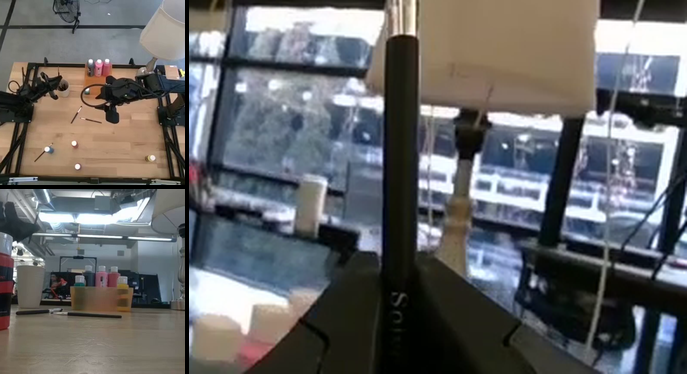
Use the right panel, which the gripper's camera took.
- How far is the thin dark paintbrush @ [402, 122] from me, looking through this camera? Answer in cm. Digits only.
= 9.7
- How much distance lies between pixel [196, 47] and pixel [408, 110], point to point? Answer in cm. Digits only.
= 434.6
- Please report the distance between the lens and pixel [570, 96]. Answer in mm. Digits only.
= 587
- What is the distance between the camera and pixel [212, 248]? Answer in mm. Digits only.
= 3808
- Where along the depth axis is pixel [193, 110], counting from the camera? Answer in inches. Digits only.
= 153.9
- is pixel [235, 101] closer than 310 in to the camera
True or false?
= true
